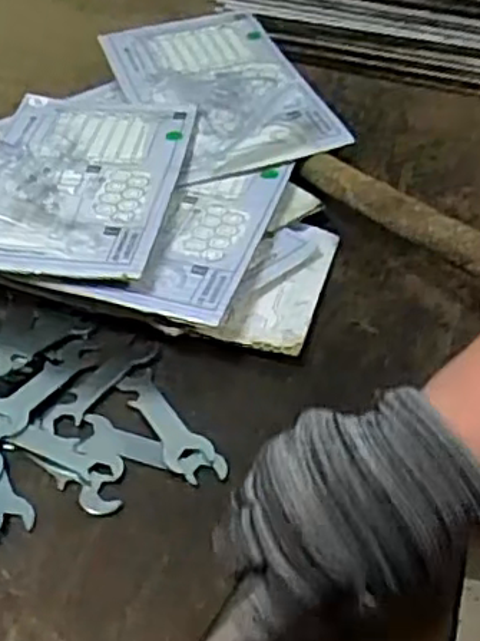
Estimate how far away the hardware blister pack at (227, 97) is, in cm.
67.9
